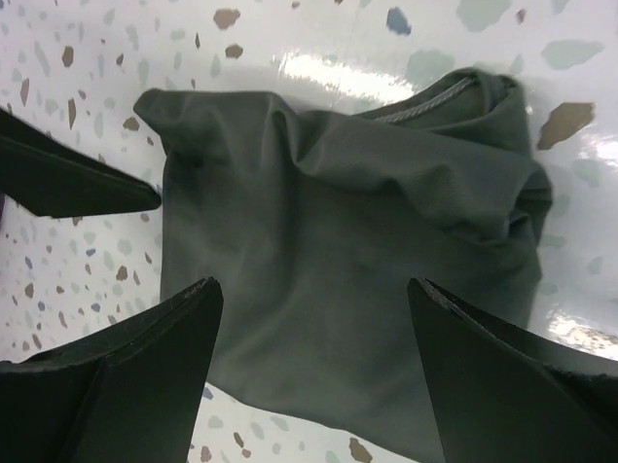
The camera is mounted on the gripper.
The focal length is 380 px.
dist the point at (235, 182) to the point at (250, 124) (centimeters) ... 3.8
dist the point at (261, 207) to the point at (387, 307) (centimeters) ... 8.3
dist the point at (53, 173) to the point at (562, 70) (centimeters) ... 21.9
